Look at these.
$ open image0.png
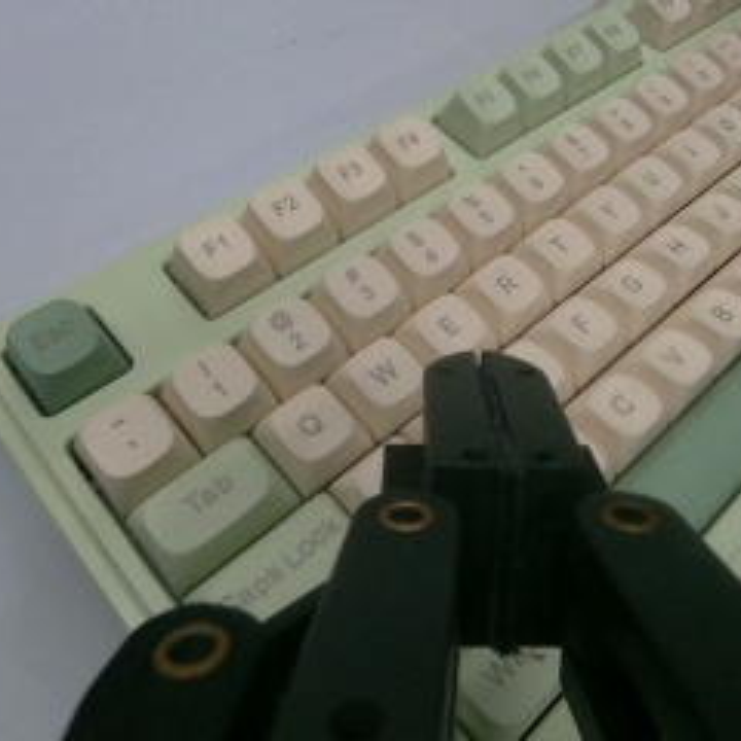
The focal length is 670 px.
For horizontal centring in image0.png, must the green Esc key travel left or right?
right
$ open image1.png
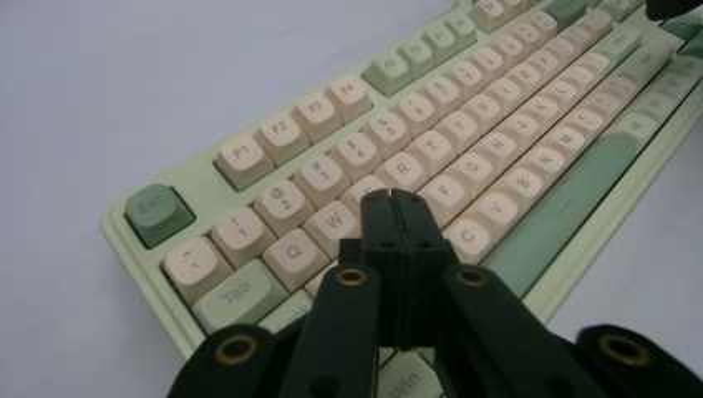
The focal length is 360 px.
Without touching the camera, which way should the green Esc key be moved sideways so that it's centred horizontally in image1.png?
right
